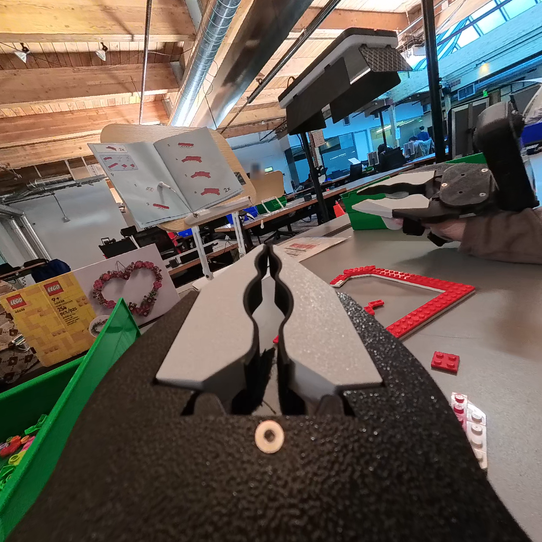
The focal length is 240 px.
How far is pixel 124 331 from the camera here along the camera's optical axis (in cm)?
24.9

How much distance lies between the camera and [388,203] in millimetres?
336

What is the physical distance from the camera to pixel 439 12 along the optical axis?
4672 mm

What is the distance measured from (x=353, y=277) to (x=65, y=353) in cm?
51.1

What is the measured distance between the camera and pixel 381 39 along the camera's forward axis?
56.9 centimetres

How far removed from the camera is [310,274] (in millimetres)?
107

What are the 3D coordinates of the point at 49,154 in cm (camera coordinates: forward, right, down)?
(489.8, -460.4, -242.4)

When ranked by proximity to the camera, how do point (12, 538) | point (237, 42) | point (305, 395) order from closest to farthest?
point (12, 538) → point (305, 395) → point (237, 42)

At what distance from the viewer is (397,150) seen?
4.577 meters

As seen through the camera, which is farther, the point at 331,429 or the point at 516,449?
the point at 516,449

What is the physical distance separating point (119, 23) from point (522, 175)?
13.225ft

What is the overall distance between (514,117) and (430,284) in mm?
172

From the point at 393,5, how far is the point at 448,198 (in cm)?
664.8

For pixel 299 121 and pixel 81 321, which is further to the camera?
pixel 299 121

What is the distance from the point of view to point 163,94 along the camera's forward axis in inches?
190.21

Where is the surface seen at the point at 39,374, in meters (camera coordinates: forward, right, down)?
(0.396, -0.391, 0.175)

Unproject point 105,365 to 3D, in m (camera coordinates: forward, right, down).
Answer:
(0.171, -0.120, 0.069)

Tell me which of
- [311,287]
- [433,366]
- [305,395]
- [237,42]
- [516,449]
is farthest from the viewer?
[237,42]

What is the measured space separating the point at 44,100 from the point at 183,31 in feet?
7.058

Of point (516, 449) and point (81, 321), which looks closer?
point (516, 449)

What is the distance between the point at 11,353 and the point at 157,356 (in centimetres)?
54.1

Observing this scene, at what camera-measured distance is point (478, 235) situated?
0.302 meters

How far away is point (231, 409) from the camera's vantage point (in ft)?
0.655
